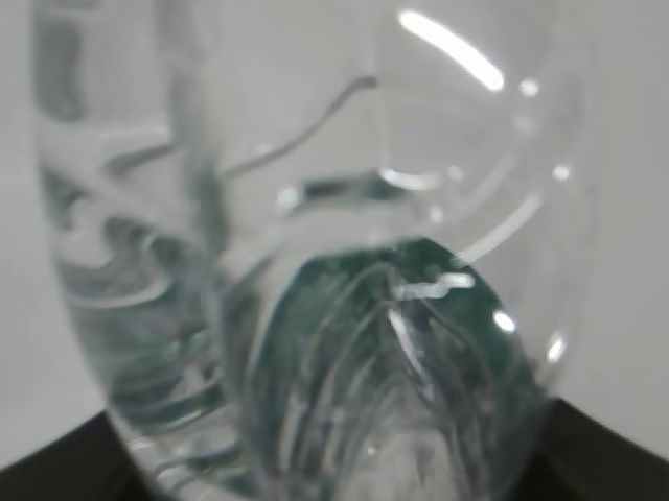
> Quick one: depth of the point at [69, 382]?
288 mm.
> When you look at this photo, can you tell me which of the two, the point at [637, 75] or the point at [75, 247], is positioned farther away from the camera that took it?
The point at [637, 75].
> Between the point at [43, 381] and the point at [69, 382], what's the distance?
19 mm.
> ok so the point at [644, 177] and the point at [10, 123], which one is further away from the camera in this shot
The point at [644, 177].
> Depth comparison between the point at [43, 381] and the point at [652, 24]: which is farther?
The point at [652, 24].
> Give me the direct distance from the point at [644, 177] to the point at [652, 24].
102 mm.
